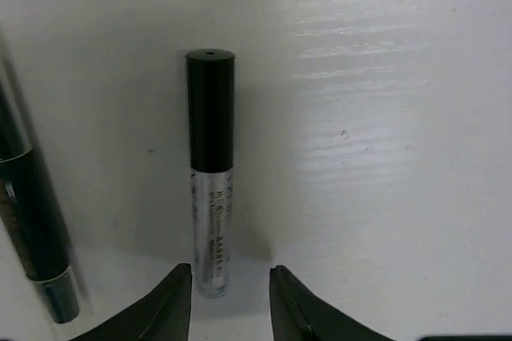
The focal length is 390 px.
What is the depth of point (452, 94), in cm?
11.6
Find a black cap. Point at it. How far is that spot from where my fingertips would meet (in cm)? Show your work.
Where the fingertips would meet: at (230, 272), depth ≈ 14.9 cm
Black cap: at (209, 65), depth ≈ 10.0 cm
Forward = object depth - fingertip depth = 10.0 - 14.9 = -4.9 cm
Right of the fingertips ≈ -0.5 cm
Down from the fingertips ≈ -6.1 cm
Total distance = sqrt(forward^2 + right^2 + down^2) = sqrt((-4.9)^2 + (-0.5)^2 + (-6.1)^2) = 7.8 cm
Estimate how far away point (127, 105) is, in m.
0.116
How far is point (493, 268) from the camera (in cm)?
15.8
